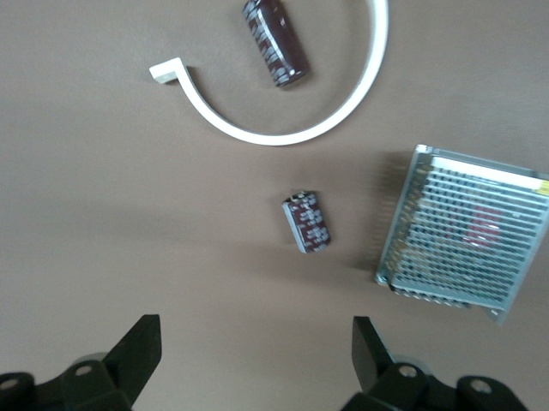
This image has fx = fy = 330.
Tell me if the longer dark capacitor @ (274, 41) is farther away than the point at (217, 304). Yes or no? No
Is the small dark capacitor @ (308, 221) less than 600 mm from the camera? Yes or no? Yes
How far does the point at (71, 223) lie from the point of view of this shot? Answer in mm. ~313 mm
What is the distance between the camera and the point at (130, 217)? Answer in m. ~0.309 m
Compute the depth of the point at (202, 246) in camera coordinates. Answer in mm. ~313 mm
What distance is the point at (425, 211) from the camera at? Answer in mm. ~257 mm
